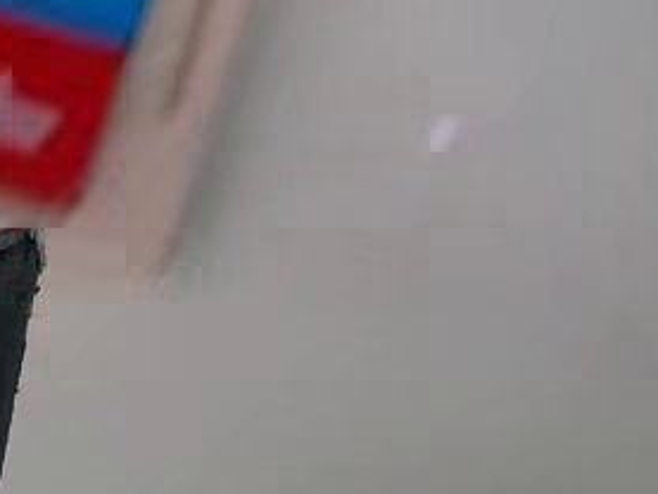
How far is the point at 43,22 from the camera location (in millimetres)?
165

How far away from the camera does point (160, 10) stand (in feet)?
0.567

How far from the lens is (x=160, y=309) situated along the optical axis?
162 millimetres

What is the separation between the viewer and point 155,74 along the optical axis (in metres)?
0.170

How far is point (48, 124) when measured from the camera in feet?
0.530

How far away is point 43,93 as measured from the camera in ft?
0.534
